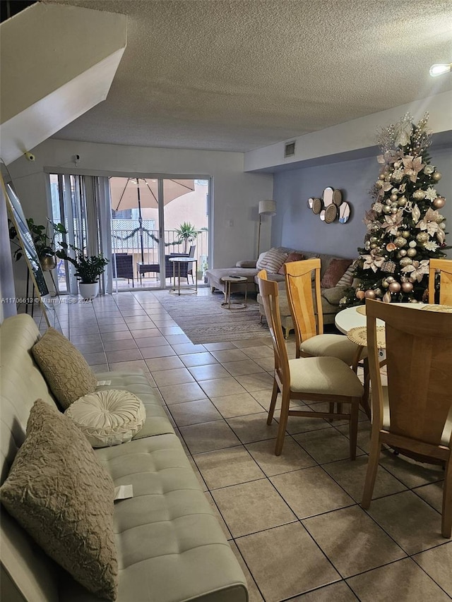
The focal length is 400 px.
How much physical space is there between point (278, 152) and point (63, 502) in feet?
19.9

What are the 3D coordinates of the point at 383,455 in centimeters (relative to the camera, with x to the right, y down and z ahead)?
(98, 96, 250)

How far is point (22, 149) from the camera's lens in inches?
133

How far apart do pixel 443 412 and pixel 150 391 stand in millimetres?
1551

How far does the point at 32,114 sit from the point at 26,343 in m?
1.30

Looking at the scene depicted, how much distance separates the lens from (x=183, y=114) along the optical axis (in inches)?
176

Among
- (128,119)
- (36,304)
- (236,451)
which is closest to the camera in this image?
(236,451)

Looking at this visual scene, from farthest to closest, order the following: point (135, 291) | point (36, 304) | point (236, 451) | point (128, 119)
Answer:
point (135, 291)
point (36, 304)
point (128, 119)
point (236, 451)

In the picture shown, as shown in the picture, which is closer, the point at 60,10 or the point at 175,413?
the point at 60,10

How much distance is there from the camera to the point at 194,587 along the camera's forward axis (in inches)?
44.0

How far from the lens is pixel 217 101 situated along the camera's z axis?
388cm

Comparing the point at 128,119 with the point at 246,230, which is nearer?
the point at 128,119

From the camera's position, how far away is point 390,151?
12.3 feet

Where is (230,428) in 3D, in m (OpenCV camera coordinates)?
(0.03, 0.88, 2.79)

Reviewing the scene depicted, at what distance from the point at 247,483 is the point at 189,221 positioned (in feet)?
20.6

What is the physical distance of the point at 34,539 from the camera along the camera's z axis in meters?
1.03

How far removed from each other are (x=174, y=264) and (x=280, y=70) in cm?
492

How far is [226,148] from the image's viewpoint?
7020mm

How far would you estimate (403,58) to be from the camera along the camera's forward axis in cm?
278

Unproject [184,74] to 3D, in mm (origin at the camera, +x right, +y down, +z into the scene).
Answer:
(-322, -1767, 3139)

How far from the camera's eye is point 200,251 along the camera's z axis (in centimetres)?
823

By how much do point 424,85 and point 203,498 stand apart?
3590 millimetres

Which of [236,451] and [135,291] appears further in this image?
[135,291]
